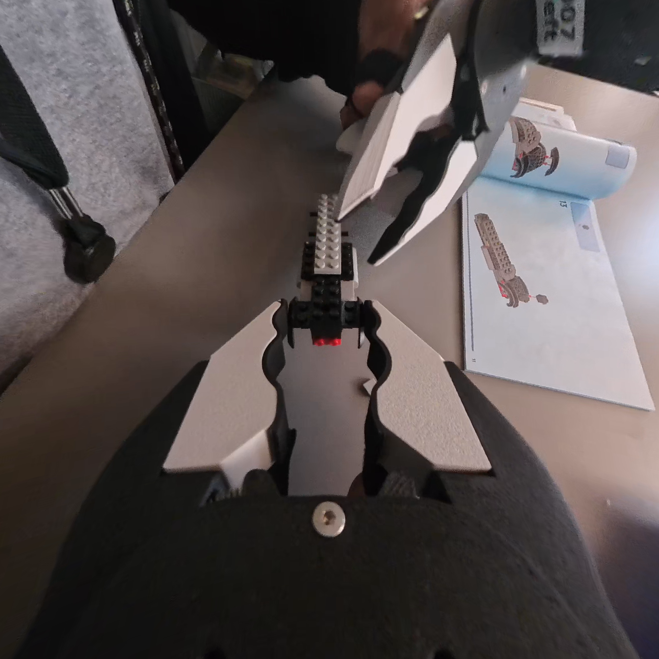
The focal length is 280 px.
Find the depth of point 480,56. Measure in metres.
0.150 m
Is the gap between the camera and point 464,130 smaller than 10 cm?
no
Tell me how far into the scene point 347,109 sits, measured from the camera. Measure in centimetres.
22.1 cm
